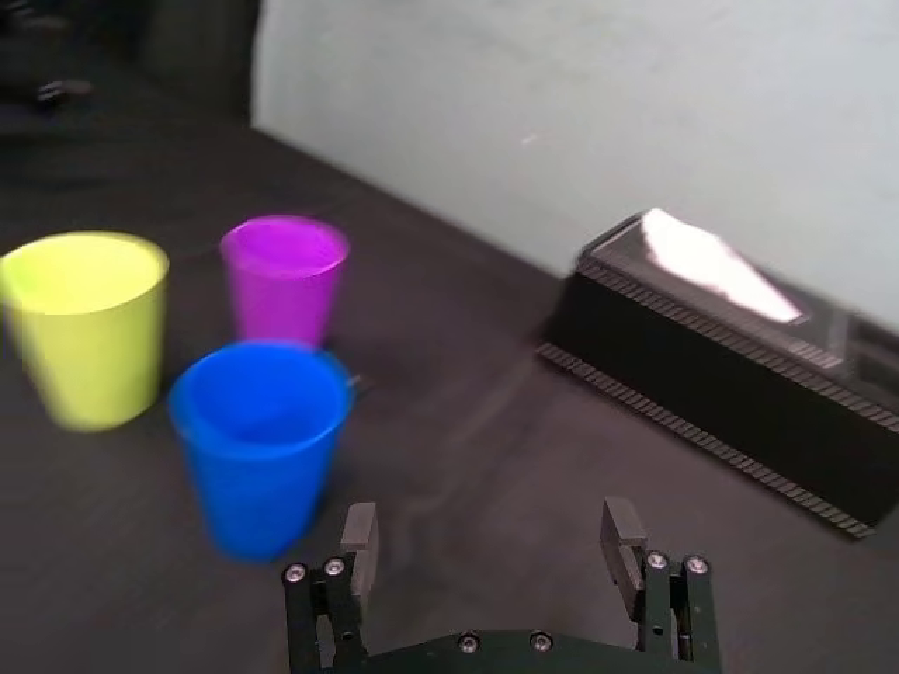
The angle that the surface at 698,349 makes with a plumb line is 1 degree.
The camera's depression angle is 34 degrees.
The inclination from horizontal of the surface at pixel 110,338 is 82 degrees.
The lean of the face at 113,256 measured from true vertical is 21 degrees.
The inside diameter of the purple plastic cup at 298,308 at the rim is 6.0 centimeters.
